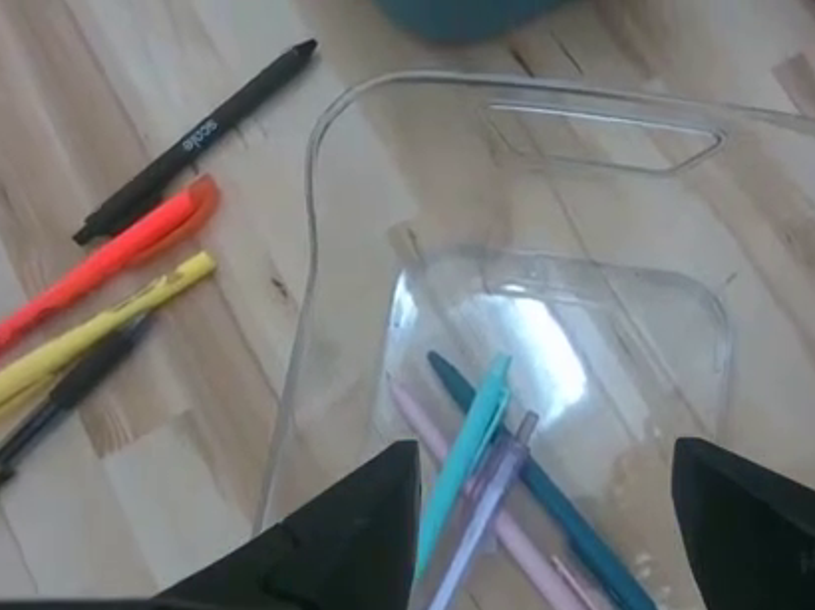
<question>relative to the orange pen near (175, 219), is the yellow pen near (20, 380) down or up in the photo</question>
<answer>Down.</answer>
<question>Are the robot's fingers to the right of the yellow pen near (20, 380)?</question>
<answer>Yes.</answer>
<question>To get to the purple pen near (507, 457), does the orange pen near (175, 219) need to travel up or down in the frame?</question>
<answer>Down.</answer>
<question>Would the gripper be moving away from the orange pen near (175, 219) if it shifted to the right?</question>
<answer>Yes.</answer>
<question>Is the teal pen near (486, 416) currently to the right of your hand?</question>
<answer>No.</answer>
